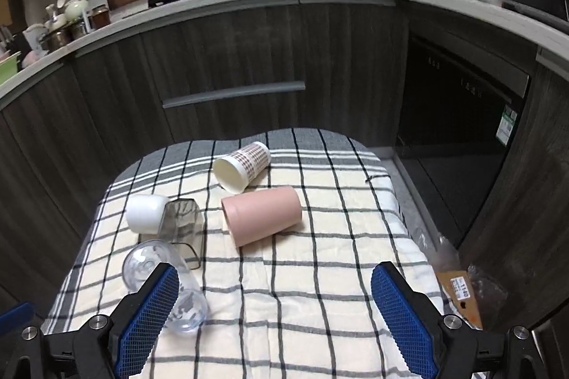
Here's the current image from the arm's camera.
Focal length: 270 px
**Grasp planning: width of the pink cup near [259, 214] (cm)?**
7

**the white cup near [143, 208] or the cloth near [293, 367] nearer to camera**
cloth

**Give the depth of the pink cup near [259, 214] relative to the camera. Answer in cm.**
37

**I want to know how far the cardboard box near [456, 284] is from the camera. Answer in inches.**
20

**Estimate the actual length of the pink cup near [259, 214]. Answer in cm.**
11

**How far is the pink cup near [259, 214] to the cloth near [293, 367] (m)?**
0.21

